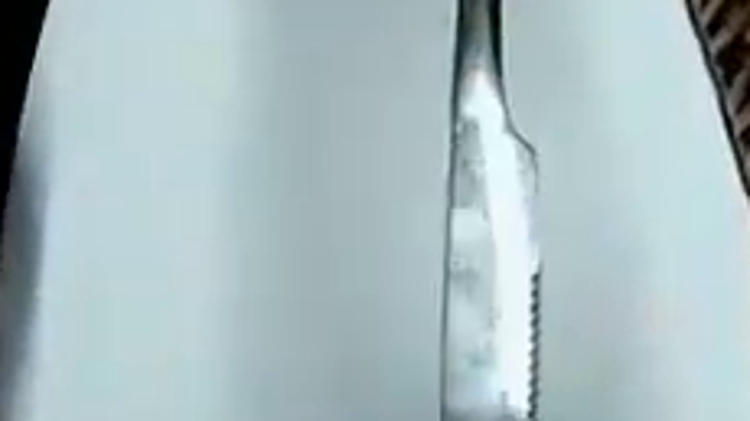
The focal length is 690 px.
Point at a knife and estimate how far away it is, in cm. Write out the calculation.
Pixel: (490, 223)
Endpoints: (447, 219), (535, 221)
Size in the image = √((535 - 447)² + (221 - 219)²) = 88 px
Real size ≈ 1.8 cm
Distance from the camera = focal length × real size / size in the image = 690 × 1.8 / 88 = 14.1 cm
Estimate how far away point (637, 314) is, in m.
0.133
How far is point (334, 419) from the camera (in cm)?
12.8
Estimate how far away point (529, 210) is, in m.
0.139
